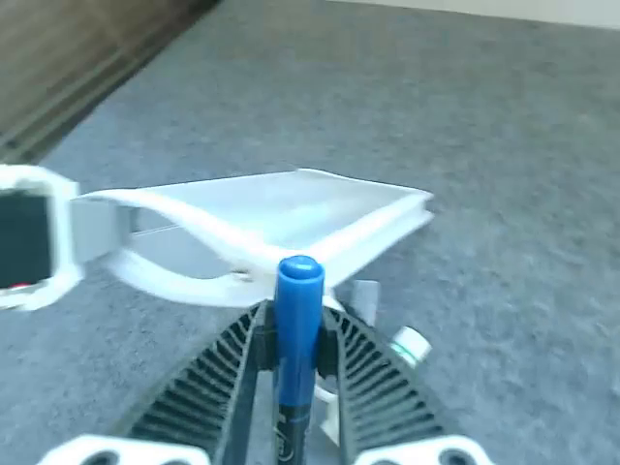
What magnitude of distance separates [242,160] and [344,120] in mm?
111

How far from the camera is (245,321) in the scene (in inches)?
4.75

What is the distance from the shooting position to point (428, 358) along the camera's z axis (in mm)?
279

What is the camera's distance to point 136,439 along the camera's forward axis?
7.8cm

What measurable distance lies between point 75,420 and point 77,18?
0.507m

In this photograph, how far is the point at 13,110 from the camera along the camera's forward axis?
548mm

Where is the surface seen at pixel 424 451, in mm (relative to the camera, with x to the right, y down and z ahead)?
(18, 38, 76)

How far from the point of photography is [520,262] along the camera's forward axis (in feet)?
0.983

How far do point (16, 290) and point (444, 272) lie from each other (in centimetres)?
25.1

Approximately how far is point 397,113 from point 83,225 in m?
0.320

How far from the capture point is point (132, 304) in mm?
381

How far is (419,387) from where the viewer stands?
0.308 ft

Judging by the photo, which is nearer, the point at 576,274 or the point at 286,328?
the point at 286,328

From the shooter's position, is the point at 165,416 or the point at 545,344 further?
the point at 545,344

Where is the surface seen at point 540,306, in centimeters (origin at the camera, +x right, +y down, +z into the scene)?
(13.8, 4.7, 27.8)

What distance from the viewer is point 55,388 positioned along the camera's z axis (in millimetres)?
352

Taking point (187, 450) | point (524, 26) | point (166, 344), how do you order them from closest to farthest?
point (187, 450)
point (166, 344)
point (524, 26)
